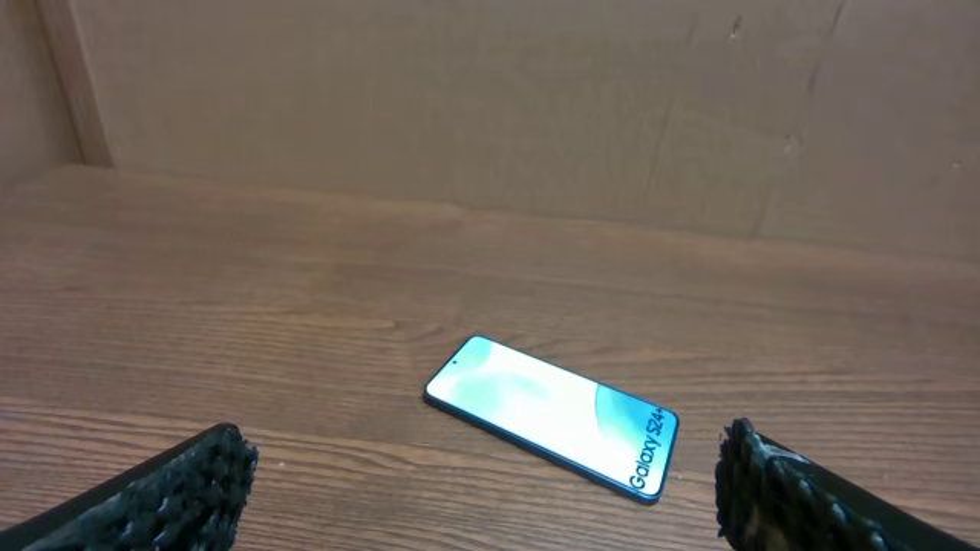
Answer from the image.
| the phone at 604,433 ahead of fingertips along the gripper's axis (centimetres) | 16.6 |
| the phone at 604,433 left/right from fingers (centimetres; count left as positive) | -7.1 |
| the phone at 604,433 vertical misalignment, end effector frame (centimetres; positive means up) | -15.4 |
